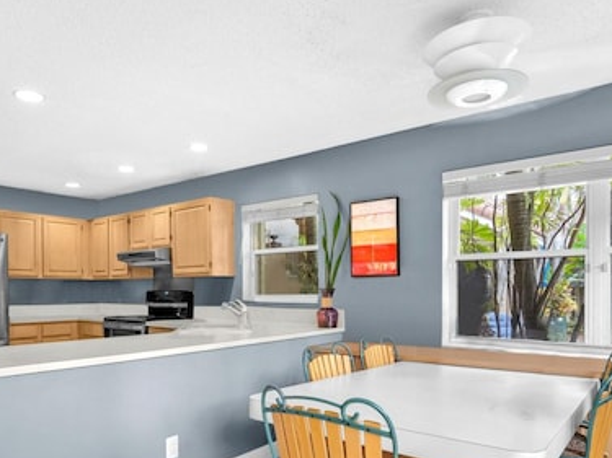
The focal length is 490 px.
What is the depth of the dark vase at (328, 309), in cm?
393.4
